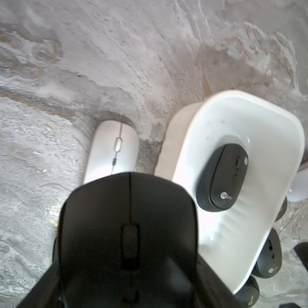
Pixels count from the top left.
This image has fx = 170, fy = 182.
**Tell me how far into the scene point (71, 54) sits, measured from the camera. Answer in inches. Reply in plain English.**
Roughly 6.7 in.

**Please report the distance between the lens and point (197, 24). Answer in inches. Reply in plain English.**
It's about 8.5 in away.

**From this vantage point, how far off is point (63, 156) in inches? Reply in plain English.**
Around 7.4 in.

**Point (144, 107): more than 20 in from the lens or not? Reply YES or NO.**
NO

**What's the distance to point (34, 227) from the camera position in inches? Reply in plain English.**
7.5 in.

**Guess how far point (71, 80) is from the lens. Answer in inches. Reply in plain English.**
I'd say 6.9 in.

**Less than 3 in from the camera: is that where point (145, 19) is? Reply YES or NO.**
NO

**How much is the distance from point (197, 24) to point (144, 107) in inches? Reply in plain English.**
Best guess: 4.3 in.

